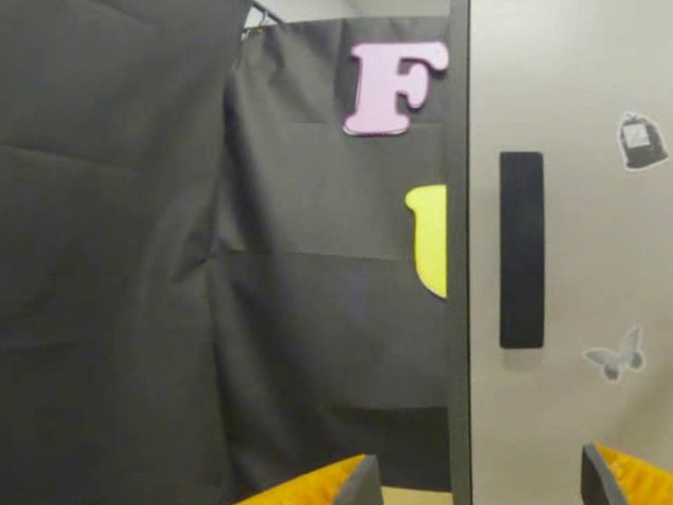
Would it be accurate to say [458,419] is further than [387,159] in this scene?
No

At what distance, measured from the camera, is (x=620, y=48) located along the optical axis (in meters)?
0.286

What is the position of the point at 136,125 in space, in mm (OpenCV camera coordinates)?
(-525, -336, 979)

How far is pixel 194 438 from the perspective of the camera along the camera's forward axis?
105.9 cm

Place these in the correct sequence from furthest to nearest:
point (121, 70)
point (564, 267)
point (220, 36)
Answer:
point (220, 36), point (121, 70), point (564, 267)

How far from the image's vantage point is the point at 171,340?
1068 mm

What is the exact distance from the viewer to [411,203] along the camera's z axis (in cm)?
122.2

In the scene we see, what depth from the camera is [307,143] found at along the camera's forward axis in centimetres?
127.3

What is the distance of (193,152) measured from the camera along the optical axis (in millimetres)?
1175

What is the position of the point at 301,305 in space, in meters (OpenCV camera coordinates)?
(-0.100, 0.163, 1.188)

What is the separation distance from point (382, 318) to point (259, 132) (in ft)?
2.285

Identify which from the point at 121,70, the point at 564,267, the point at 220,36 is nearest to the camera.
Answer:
the point at 564,267

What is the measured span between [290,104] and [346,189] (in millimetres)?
360

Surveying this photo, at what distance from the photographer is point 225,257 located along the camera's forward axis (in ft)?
4.048

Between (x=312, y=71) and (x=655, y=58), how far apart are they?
3.919 feet

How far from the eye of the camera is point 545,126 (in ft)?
1.022

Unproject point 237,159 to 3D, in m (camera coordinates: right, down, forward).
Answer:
(-0.303, -0.298, 1.245)

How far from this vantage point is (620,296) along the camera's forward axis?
29.1 cm

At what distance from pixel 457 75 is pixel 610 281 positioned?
236mm

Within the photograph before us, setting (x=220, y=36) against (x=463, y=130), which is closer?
(x=463, y=130)

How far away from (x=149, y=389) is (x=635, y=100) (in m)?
1.131

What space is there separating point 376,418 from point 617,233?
992mm

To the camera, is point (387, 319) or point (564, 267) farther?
point (387, 319)
